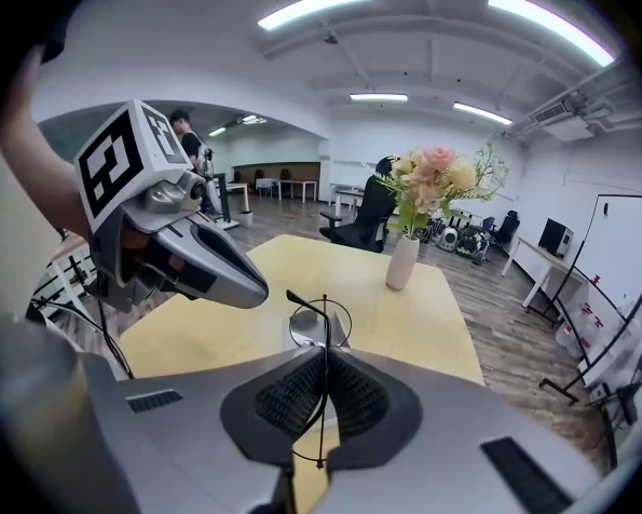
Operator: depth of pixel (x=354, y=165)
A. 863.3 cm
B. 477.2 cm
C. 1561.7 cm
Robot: B.
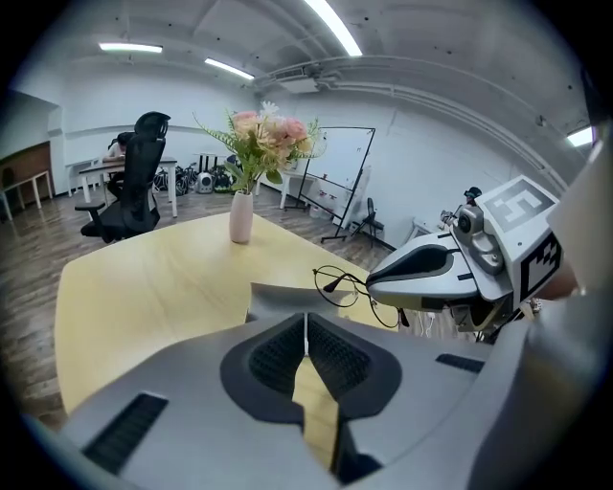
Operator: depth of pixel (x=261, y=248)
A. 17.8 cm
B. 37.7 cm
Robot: B.
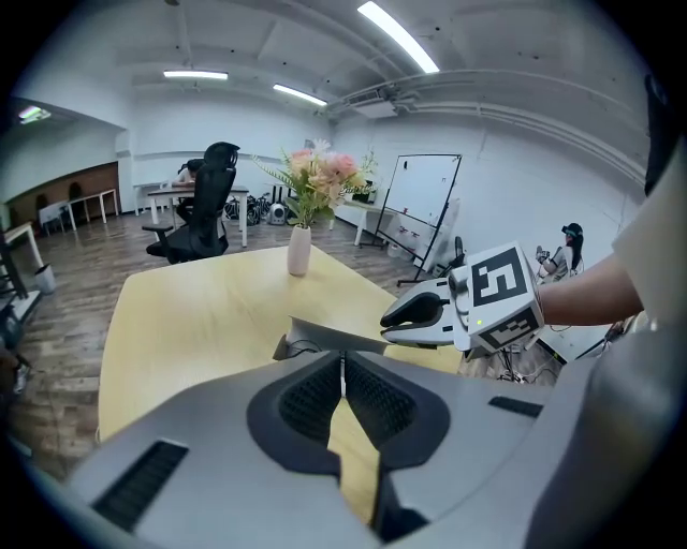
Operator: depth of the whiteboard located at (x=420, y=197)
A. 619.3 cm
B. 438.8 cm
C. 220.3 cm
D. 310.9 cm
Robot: C.
